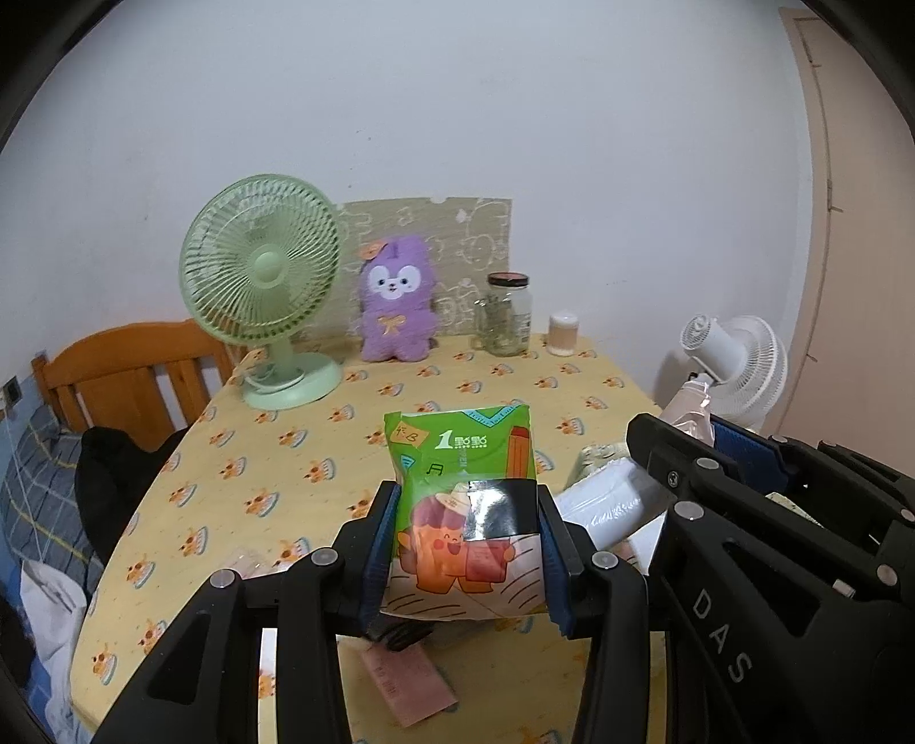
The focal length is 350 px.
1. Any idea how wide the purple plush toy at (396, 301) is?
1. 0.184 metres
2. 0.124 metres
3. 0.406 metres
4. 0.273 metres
2.
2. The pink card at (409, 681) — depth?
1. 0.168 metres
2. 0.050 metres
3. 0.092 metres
1.
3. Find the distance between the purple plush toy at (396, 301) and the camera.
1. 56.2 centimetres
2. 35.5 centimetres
1.
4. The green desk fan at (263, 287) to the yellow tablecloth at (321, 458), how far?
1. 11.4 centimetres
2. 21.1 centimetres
2.
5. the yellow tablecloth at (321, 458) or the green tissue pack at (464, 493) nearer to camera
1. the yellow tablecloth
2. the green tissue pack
2.
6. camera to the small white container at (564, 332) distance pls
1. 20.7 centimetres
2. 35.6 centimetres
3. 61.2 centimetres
3.
